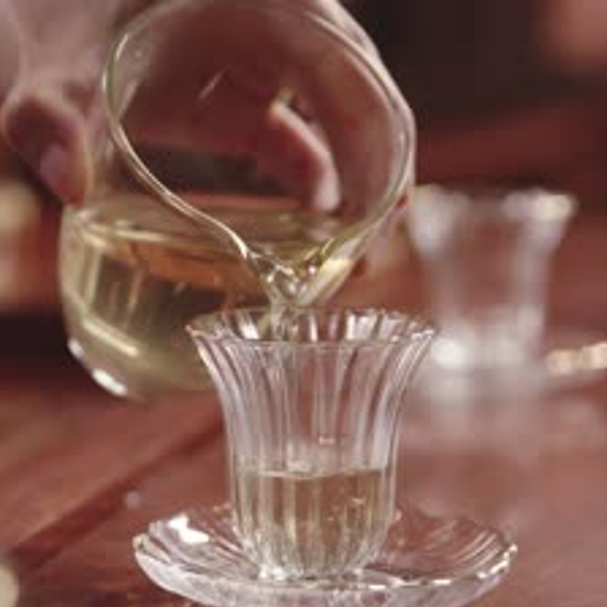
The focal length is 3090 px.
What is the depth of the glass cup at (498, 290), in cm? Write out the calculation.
Edge pixels: (498, 190), (498, 387)
Physical span: about 7.3 cm
Span in the image = 387 - 190 = 197 px
Depth = focal length * physical span / span in the image = 3090 * 7.3 / 197 = 114.5 cm
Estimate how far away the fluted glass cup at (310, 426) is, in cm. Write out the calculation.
Edge pixels: (310, 310), (310, 577)
Physical span: about 6.5 cm
Span in the image = 577 - 310 = 267 px
Depth = focal length * physical span / span in the image = 3090 * 6.5 / 267 = 75.2 cm
